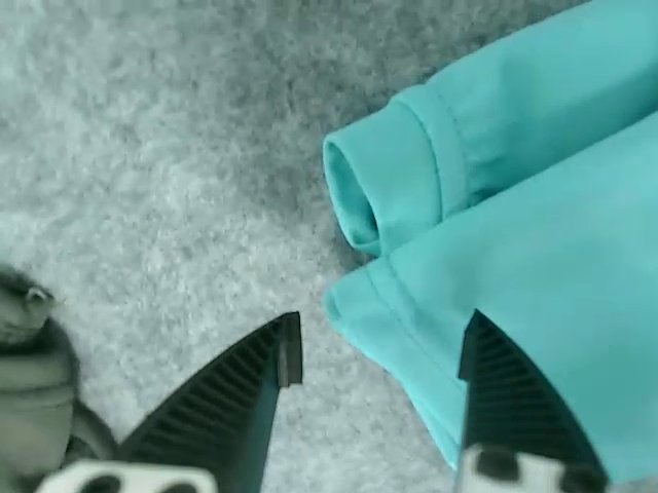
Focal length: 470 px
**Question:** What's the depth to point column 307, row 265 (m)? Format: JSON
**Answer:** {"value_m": 0.138}

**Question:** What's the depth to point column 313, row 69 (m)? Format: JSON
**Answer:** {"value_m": 0.110}

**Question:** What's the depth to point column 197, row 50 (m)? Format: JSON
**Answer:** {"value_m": 0.105}

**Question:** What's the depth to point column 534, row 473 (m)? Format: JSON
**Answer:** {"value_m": 0.075}

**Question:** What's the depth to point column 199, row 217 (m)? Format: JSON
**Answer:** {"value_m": 0.128}

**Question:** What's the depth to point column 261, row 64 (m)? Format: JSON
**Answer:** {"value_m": 0.108}

